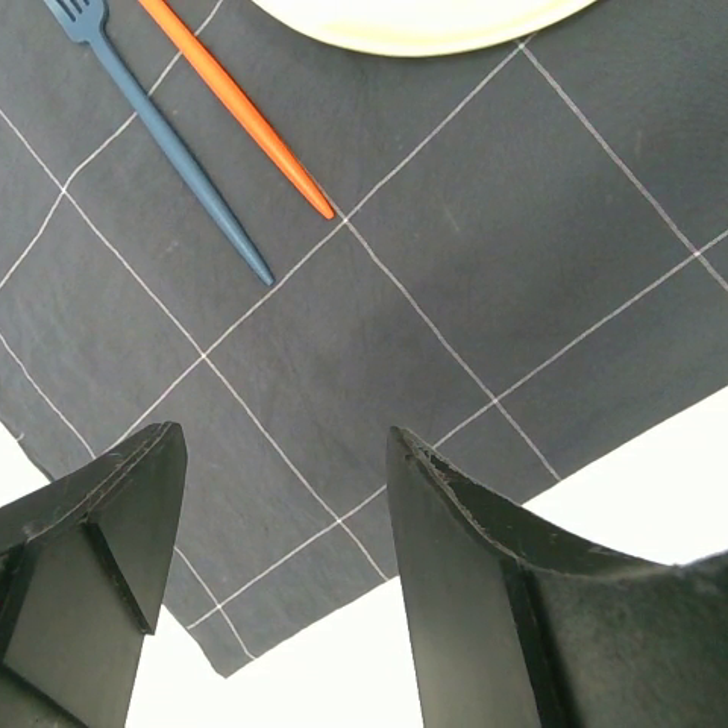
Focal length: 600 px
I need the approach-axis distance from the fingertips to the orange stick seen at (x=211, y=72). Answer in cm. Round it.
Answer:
16 centimeters
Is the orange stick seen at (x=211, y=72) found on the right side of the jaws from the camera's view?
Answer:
No
